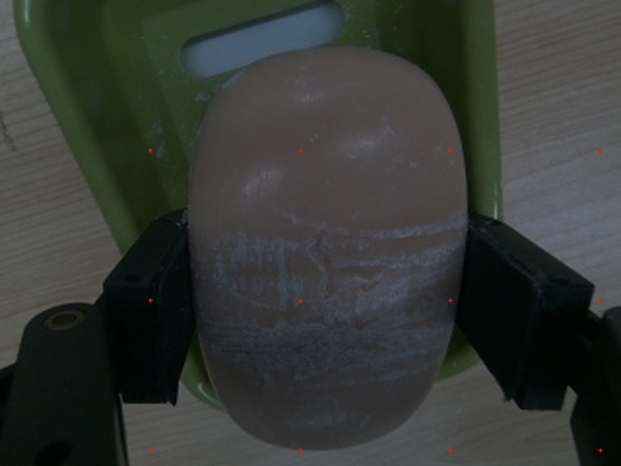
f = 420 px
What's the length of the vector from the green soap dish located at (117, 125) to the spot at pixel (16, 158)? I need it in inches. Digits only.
2.1
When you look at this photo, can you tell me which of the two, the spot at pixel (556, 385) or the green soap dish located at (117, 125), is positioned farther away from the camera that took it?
green soap dish located at (117, 125)
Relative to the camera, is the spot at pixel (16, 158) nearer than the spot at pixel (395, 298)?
No.
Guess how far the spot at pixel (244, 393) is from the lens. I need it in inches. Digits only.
3.2
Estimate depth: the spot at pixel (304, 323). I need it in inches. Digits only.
2.9
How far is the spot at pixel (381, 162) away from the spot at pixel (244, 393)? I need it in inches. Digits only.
2.0
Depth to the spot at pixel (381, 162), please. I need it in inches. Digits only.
2.6
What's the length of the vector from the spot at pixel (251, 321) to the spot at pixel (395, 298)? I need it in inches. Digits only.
1.0
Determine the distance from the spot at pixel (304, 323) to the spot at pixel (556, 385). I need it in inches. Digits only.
1.6
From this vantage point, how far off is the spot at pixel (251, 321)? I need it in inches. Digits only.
2.9
